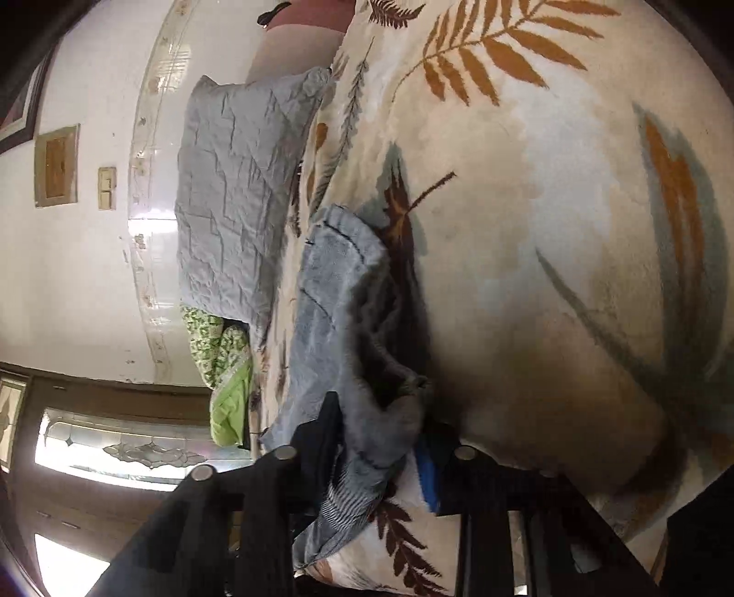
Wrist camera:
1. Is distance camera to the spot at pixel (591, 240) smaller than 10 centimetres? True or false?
True.
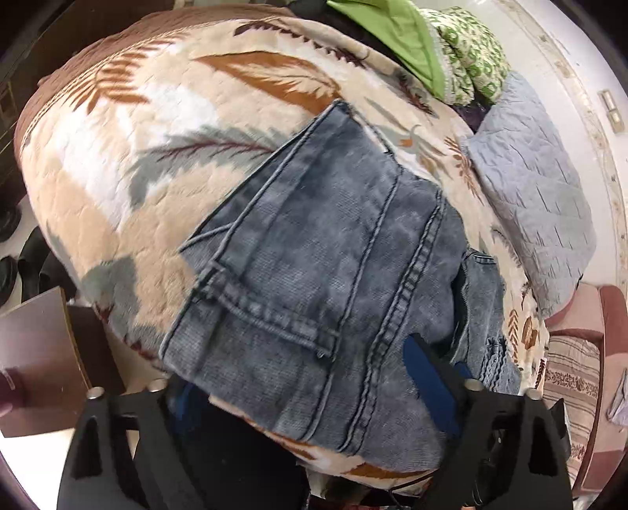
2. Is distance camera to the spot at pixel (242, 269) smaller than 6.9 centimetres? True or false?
False.
